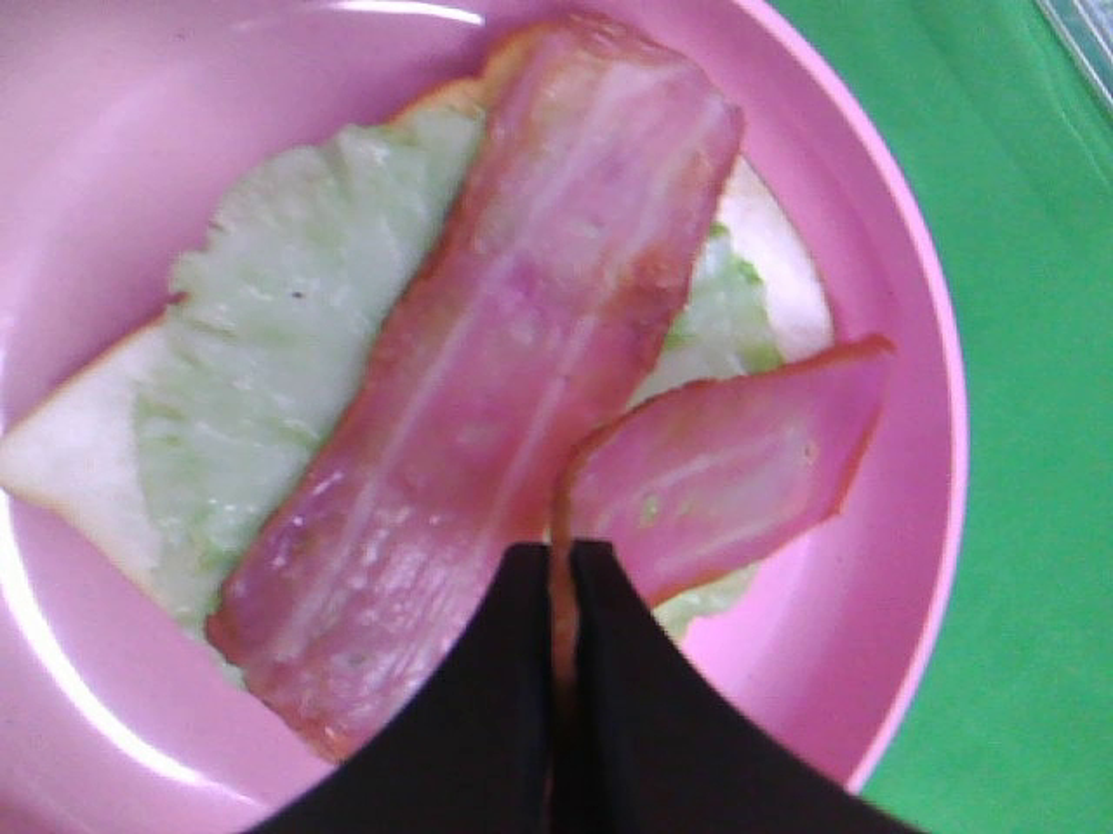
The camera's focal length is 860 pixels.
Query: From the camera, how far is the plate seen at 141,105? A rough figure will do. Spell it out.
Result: Fifteen centimetres.
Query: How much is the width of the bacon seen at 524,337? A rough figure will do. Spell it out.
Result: Four centimetres.
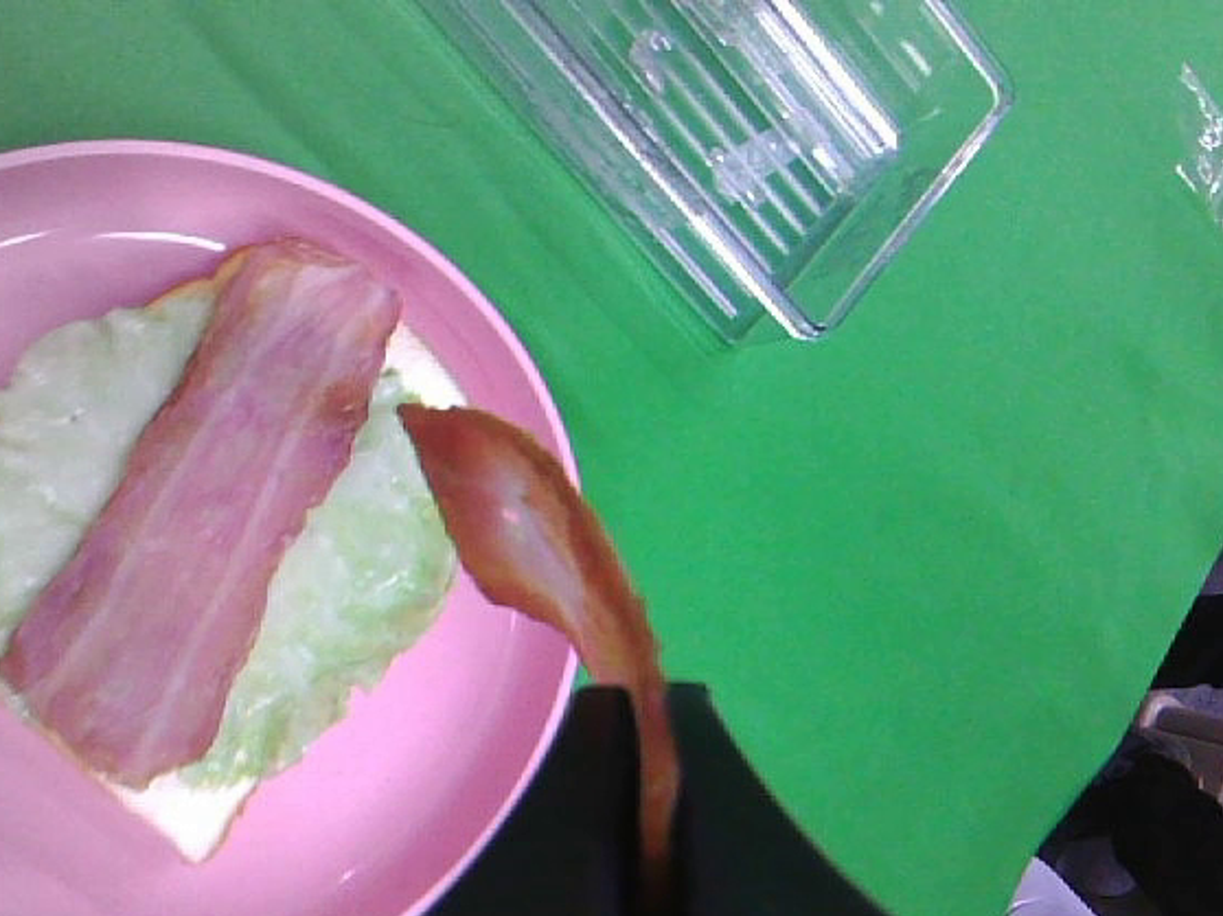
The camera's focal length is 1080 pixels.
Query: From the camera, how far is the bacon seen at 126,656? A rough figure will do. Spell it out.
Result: Twenty-five centimetres.
